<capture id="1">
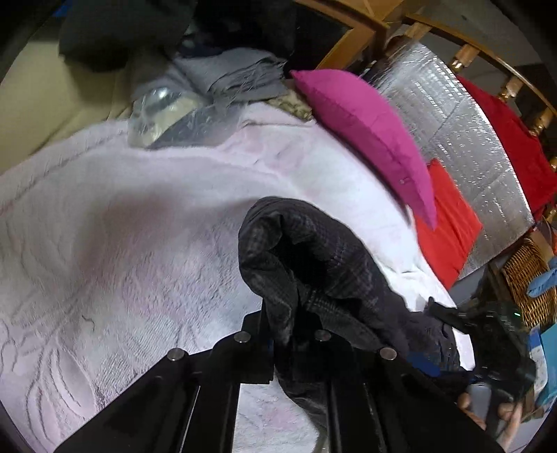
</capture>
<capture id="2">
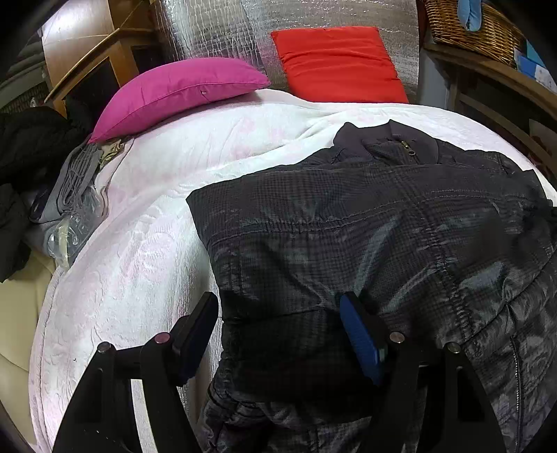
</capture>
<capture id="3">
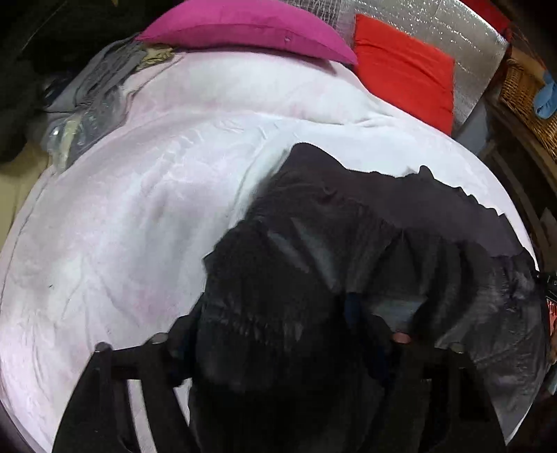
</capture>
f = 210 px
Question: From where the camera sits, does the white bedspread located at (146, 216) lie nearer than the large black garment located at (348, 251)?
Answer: No

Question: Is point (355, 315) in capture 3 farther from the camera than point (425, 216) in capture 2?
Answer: No

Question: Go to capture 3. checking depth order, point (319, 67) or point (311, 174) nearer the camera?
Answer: point (311, 174)

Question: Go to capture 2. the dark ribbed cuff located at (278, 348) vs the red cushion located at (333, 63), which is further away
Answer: red cushion

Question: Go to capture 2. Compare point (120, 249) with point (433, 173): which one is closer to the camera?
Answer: point (433, 173)

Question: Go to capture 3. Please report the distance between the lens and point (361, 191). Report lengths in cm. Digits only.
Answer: 17.4

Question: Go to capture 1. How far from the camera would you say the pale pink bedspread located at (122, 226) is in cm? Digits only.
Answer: 15.0

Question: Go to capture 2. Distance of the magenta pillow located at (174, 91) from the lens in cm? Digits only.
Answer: 29.1

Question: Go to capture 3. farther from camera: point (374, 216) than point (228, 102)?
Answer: No

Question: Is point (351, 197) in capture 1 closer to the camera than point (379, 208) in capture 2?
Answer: No

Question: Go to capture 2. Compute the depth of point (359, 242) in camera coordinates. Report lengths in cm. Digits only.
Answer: 13.2

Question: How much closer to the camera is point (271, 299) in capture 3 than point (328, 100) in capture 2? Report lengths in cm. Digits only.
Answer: 39.4

